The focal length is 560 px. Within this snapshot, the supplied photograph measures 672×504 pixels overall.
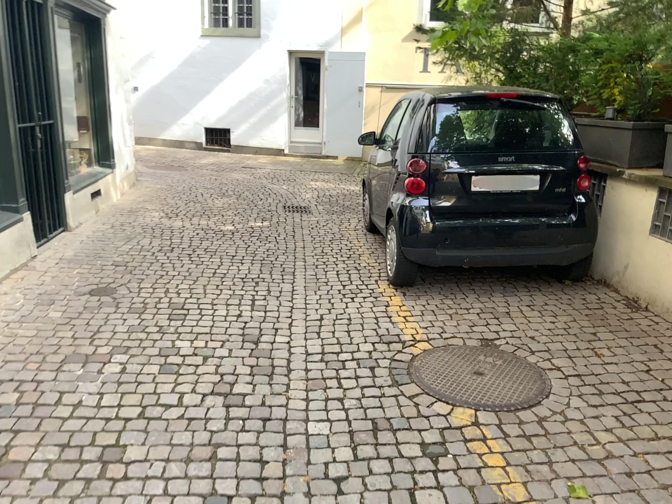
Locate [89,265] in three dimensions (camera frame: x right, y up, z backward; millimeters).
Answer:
(-2014, -107, -4656)

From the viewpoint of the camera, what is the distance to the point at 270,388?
288cm

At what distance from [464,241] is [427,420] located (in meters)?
1.78

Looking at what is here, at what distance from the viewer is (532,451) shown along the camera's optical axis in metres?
2.36

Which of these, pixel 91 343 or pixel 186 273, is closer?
pixel 91 343

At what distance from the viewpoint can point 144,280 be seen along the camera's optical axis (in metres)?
4.36

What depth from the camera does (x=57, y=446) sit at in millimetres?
2314

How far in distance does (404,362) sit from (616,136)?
8.61 ft

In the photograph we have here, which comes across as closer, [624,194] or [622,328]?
[622,328]

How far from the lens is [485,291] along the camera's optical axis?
14.1 feet

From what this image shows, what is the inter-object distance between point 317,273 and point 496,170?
67.2 inches

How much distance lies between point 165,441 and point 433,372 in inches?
56.6

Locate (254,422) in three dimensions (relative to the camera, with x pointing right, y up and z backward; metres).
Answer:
(-0.35, -0.78, -2.56)

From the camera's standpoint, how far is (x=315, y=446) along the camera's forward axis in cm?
241

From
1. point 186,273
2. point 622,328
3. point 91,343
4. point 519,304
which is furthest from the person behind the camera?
point 186,273

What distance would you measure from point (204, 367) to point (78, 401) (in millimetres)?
657

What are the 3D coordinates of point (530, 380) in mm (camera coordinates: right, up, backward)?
(1055, -678, -2945)

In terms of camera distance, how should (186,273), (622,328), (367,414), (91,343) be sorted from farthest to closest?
1. (186,273)
2. (622,328)
3. (91,343)
4. (367,414)

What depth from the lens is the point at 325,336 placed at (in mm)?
3543

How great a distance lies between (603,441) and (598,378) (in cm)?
60

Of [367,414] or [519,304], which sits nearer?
[367,414]

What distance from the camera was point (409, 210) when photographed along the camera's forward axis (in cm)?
422

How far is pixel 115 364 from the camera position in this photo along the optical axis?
3016 millimetres
